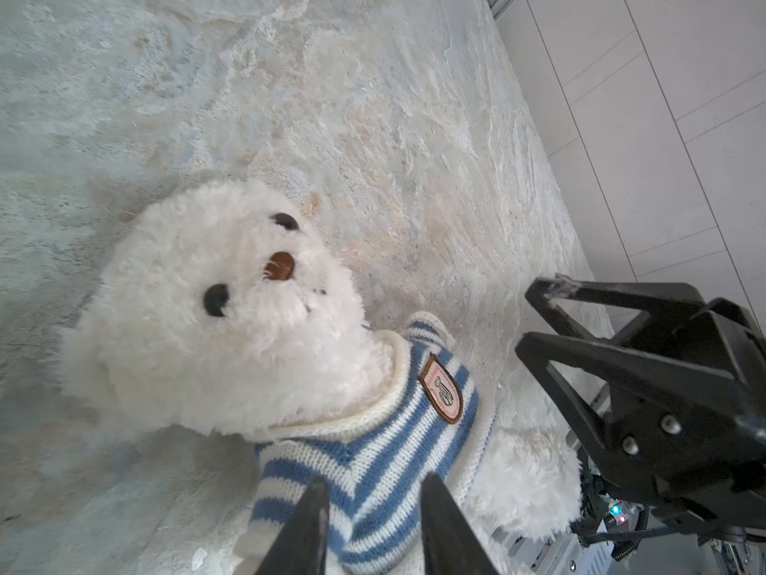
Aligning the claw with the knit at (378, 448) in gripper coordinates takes 4 millimetres to the right and 36 millimetres down.
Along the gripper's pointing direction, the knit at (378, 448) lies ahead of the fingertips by 46 millimetres.
